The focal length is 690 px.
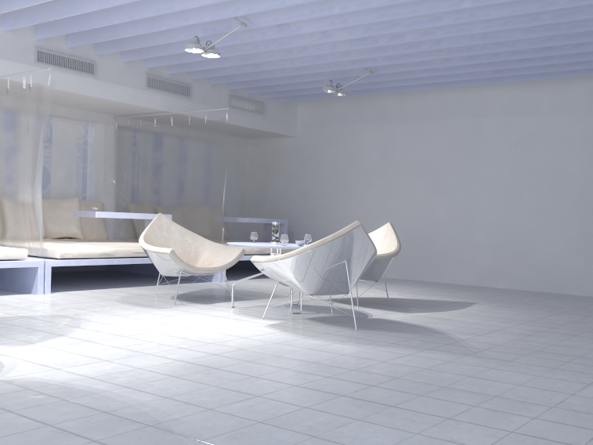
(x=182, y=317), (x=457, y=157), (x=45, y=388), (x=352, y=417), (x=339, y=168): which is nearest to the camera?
(x=352, y=417)

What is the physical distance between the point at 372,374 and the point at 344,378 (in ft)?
0.58

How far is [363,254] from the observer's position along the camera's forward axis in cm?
496

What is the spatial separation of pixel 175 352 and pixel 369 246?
176 cm

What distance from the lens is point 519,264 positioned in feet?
27.6

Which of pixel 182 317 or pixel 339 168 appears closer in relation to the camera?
pixel 182 317

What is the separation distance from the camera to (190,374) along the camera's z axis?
10.7ft

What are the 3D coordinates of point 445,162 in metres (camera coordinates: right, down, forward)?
(1.95, -0.78, 9.06)

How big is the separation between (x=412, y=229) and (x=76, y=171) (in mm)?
4432

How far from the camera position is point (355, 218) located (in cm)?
990

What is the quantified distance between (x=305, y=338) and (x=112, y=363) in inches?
52.5

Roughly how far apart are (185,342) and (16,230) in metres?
3.15

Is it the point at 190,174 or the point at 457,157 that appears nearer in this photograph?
the point at 190,174

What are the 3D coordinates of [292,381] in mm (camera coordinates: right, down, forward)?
(-18, 731, 3163)

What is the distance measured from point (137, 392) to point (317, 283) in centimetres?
217

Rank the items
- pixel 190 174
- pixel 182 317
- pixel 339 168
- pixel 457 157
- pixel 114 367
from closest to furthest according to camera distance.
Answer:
1. pixel 114 367
2. pixel 182 317
3. pixel 190 174
4. pixel 457 157
5. pixel 339 168

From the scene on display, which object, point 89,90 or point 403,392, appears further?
point 89,90

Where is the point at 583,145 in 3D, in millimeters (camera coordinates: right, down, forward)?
(3343, -898, 7969)

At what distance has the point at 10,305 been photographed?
17.8ft

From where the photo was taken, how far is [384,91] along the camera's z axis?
30.0ft

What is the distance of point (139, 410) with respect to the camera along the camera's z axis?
2.62m

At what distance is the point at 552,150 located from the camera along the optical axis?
819 cm

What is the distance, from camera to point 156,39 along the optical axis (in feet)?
23.4
